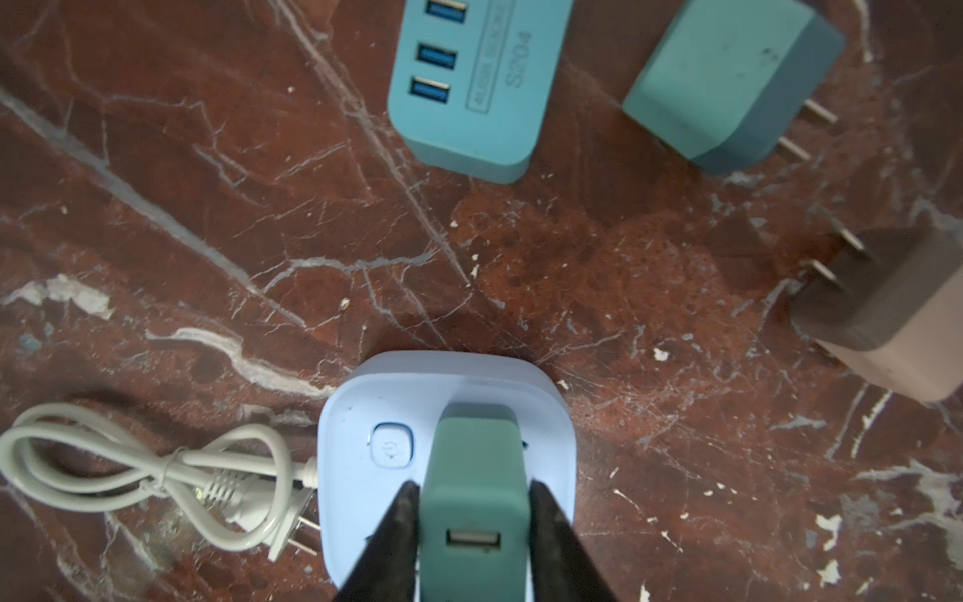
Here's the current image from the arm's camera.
In which lateral direction, left or right, does the pale blue socket block at pixel (x=346, y=469) sit relative to the gripper?
left
Along the direction of approach, how far does the pale blue socket block at pixel (x=346, y=469) lie ahead of the tips (inches)? No need to be exact. Digits only.
1
Follow the gripper's pointing line: does it get within 1 inch of the green plug at pixel (x=474, y=458)? Write 1 for yes and 0 for no.
1
